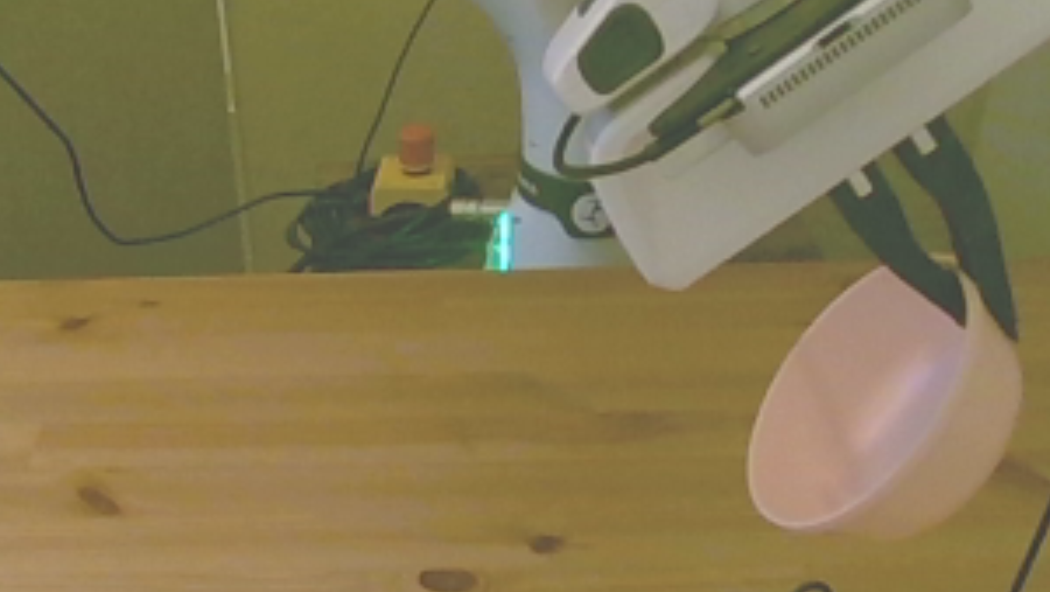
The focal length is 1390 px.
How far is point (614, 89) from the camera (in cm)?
49.4
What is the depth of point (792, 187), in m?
0.517
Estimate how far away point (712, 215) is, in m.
0.523
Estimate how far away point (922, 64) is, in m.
0.498
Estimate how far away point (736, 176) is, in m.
0.517
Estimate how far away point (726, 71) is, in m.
0.502
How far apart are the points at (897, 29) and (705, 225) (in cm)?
9.6
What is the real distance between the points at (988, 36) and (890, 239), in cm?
8.1
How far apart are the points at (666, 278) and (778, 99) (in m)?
0.077
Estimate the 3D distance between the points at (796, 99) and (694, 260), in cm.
6.9
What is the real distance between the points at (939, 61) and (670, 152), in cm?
9.9
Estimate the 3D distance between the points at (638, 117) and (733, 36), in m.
0.044
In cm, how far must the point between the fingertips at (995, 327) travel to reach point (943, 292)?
3.4
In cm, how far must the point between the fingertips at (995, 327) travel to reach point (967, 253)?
4.0
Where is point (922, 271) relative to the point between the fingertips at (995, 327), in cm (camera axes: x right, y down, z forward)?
-3.6, -2.1, -1.8
